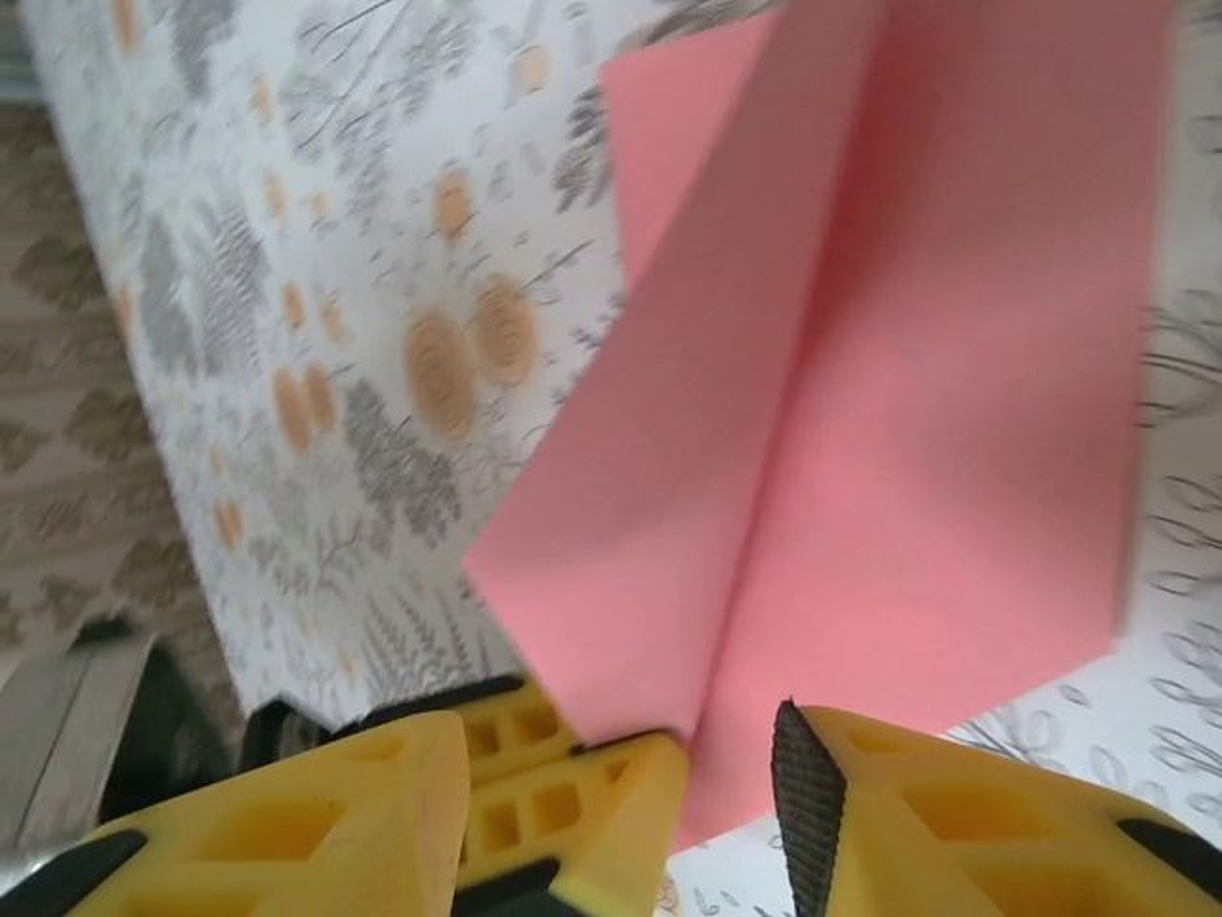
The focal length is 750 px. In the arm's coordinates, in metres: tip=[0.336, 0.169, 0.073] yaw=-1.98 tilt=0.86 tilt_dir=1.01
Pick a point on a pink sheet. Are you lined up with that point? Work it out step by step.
Pink sheet: at (927, 558)
Going straight down, the gripper lands at: (884, 583)
Offset right in the image: about 0.008 m
Offset up in the image: about 0.008 m
Image right, in the arm's axes = (cos(yaw), sin(yaw)) = (cos(-1.98), sin(-1.98)) = (-0.398, -0.917)
Image up, in the arm's axes = (-sin(yaw), cos(yaw)) = (0.917, -0.398)
Move = offset right * image right + offset up * image up = 0.008 * (-0.398, -0.917) + 0.008 * (0.917, -0.398) = (0.004, -0.011) m
Goal = tip + move = (0.336, 0.169) + (0.004, -0.011) = (0.340, 0.158) m
Distance to move = sqrt(0.004^2 + (-0.011)^2) = 0.012 m
Lined up (within 0.02 m)? 0.012 < 0.02, so yes
